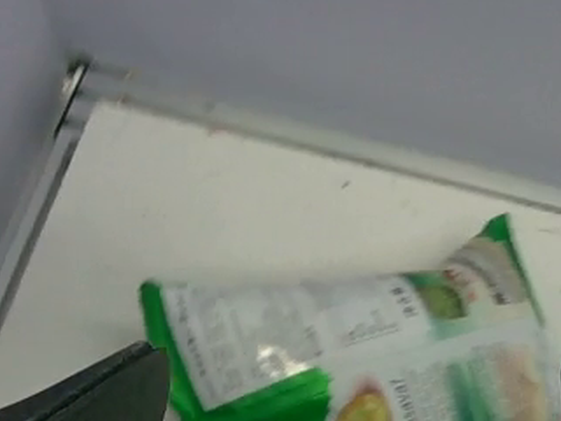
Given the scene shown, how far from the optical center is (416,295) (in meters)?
0.402

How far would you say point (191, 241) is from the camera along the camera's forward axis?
1.710 feet

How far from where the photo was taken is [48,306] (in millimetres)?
491

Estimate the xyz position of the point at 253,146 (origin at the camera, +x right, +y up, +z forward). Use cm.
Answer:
(-2.0, 5.0, 56.9)

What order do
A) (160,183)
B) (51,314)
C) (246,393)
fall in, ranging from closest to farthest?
(246,393)
(51,314)
(160,183)

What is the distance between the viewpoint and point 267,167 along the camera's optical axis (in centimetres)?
55.9

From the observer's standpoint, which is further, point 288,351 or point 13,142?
point 13,142

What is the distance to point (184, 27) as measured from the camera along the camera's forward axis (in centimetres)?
55.3

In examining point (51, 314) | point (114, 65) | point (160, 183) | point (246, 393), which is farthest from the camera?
point (114, 65)

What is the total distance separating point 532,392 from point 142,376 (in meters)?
0.329

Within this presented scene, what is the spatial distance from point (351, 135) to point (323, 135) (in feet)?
0.079

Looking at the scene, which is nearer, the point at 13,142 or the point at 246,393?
the point at 246,393

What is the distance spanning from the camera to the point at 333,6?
0.497 meters

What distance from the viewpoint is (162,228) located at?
525mm

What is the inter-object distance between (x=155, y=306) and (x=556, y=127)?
0.344 metres

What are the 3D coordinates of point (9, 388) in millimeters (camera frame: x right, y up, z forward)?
(-172, -115, 460)

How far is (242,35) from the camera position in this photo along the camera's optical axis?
0.543m

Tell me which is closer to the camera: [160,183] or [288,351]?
[288,351]

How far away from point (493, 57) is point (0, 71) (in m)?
0.347

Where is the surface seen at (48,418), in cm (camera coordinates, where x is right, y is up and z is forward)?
(-3.3, -3.0, 10.2)

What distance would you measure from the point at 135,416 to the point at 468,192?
47.6cm

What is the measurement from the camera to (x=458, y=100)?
538 millimetres

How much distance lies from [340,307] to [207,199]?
185mm
